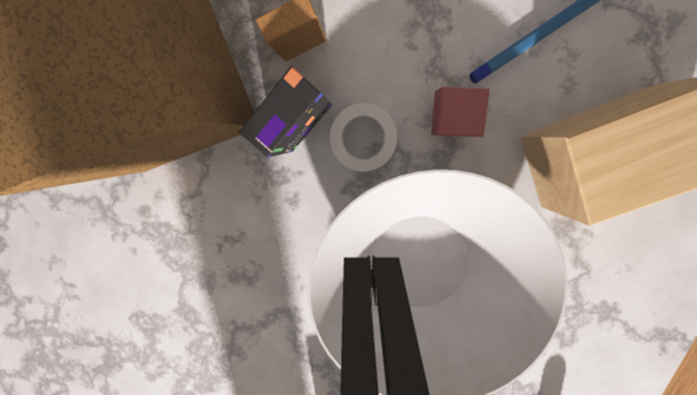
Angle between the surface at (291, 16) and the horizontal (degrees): 0
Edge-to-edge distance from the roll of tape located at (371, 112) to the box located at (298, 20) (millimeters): 52
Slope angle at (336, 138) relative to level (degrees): 0
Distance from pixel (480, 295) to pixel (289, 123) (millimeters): 199
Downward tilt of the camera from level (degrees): 78
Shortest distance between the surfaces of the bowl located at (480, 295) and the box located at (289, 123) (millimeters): 55
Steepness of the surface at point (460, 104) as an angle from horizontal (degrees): 0
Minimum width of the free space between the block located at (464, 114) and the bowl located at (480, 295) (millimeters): 37
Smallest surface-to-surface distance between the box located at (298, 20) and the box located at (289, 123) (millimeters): 23
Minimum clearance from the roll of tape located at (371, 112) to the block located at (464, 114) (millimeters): 28
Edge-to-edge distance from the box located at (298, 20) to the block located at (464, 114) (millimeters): 90
